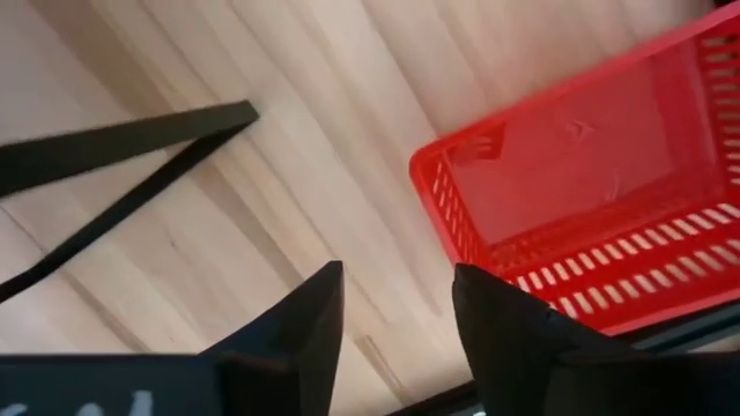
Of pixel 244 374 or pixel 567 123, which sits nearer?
pixel 244 374

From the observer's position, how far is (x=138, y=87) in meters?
0.21

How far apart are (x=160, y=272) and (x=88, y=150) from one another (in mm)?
173

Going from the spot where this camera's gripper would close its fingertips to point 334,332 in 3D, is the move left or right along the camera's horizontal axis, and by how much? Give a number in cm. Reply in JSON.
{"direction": "left", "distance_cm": 1.8}

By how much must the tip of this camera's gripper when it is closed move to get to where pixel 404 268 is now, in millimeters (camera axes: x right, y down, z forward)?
(12, 17, 123)

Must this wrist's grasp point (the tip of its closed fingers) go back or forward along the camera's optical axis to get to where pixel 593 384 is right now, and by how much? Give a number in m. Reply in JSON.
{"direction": "back", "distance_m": 0.057}

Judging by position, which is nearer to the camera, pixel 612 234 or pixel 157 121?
pixel 157 121

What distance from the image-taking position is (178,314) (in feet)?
0.85

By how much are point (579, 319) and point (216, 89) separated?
222mm

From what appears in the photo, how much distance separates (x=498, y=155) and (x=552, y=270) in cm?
7.4

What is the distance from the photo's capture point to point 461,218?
20.0 centimetres

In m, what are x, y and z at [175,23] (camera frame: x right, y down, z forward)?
(-0.099, -0.097, 0.193)

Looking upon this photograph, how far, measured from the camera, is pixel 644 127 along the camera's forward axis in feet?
0.63

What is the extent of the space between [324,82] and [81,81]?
13.7cm

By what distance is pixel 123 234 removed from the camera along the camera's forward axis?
9.41 inches

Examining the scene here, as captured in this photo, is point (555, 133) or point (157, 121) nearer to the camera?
point (157, 121)

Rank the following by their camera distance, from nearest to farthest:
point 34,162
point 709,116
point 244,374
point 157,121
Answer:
point 244,374, point 34,162, point 157,121, point 709,116

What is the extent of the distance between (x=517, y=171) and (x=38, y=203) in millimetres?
293

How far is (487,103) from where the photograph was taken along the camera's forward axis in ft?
0.64

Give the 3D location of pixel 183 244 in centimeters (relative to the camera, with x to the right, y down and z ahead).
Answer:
(-11.7, 2.1, 23.8)

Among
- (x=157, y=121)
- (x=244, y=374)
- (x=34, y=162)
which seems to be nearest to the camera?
(x=244, y=374)

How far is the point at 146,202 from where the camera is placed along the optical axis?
22.9cm

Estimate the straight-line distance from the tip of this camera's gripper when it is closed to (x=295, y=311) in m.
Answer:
0.04

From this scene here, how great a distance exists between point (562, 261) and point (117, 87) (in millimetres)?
269

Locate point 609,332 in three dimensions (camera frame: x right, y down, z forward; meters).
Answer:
(0.115, 0.058, 0.177)

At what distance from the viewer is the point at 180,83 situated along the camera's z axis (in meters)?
0.20

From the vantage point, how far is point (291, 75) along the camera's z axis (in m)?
0.20
